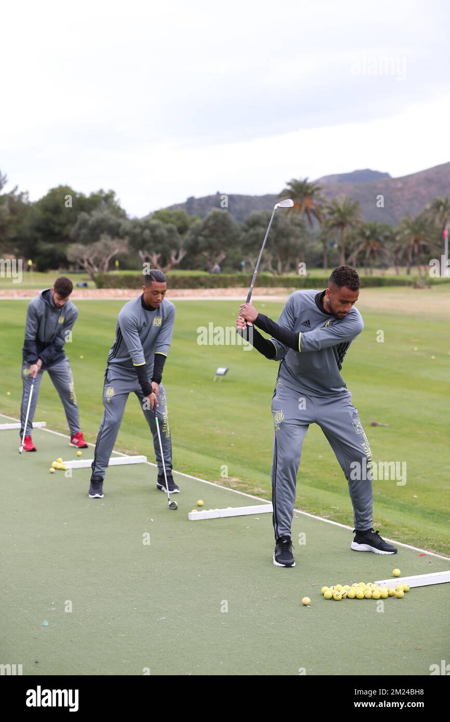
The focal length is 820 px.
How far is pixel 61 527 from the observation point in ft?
23.5

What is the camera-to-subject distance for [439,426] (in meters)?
14.4

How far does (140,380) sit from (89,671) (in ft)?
12.7

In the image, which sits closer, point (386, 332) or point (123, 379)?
point (123, 379)

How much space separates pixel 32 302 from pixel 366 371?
41.6ft

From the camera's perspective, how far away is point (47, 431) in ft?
40.3

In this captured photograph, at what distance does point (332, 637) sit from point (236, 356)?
18448mm

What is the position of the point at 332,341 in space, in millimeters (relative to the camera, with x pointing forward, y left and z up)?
(6109, -797, 145)

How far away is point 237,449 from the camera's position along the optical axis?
40.4 ft

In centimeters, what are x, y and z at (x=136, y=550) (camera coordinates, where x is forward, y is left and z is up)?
(654, 70, -151)

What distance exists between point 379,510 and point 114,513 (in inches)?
116

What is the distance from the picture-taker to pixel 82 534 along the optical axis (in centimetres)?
695

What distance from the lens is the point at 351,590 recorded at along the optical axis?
5508 millimetres

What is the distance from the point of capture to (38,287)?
169 feet

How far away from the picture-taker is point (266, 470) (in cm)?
1091

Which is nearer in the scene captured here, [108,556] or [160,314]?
[108,556]

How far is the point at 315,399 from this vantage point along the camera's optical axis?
6.38 meters

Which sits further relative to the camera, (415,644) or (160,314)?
(160,314)

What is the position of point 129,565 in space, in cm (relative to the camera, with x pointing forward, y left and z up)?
(612, 71, -153)

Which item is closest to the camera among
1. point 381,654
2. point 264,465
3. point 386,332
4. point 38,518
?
point 381,654

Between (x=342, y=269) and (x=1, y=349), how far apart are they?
17845 millimetres

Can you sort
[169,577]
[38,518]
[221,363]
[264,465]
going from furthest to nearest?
[221,363], [264,465], [38,518], [169,577]
